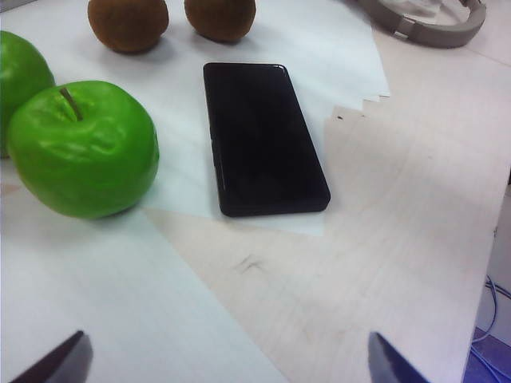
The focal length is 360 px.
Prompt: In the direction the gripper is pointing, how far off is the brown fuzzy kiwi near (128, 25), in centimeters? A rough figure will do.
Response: Something like 28 centimeters.

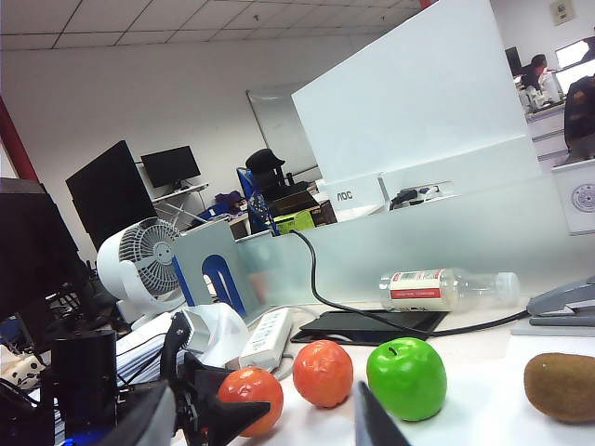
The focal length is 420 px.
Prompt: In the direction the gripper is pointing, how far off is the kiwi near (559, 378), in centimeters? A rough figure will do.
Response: Something like 17 centimeters.

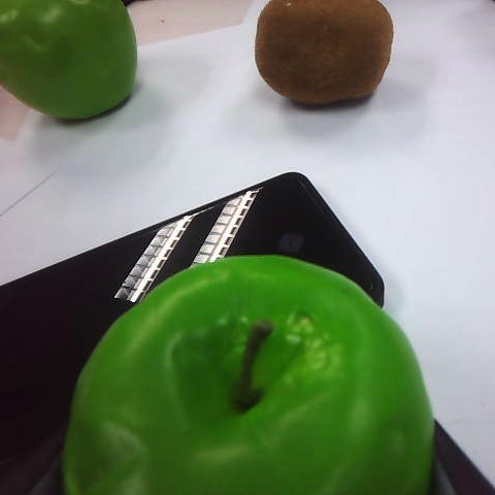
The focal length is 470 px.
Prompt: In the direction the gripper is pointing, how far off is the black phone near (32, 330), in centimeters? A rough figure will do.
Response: Something like 7 centimeters.

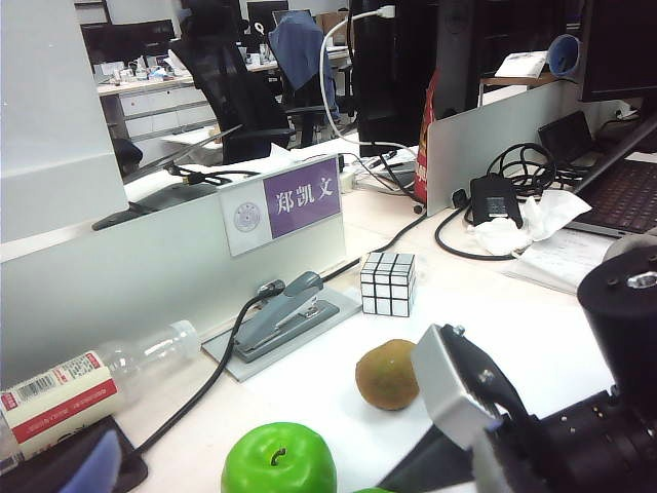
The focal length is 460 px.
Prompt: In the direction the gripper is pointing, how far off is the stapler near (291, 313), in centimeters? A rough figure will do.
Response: Something like 36 centimeters.

